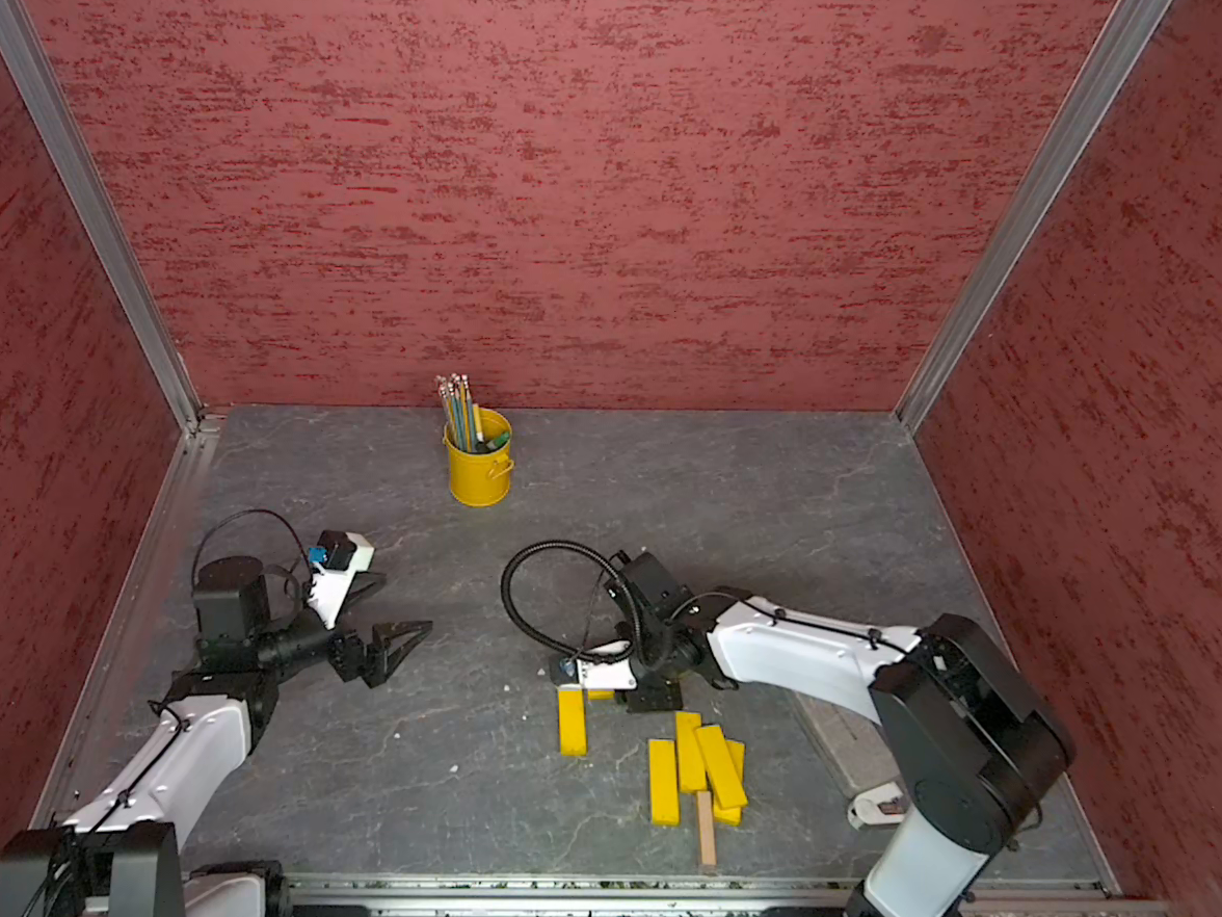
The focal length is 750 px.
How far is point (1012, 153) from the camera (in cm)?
93.6
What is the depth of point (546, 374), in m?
1.215
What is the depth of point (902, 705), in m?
0.479
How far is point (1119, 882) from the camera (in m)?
0.842
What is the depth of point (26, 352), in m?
0.868
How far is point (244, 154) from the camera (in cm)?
93.0
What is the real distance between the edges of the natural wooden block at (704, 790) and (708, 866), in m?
0.075
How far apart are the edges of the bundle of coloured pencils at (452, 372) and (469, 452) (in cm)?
11.4
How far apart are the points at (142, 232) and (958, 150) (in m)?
1.058
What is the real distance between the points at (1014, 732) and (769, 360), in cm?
78.1
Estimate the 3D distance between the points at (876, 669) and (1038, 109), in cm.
78.4
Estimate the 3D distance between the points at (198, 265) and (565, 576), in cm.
67.6
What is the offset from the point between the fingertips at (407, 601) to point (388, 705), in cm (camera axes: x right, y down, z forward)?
-3.7, 14.1, 8.6
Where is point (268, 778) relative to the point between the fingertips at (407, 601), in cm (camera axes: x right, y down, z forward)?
-16.6, 20.9, 3.4
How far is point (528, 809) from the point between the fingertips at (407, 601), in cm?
27.1
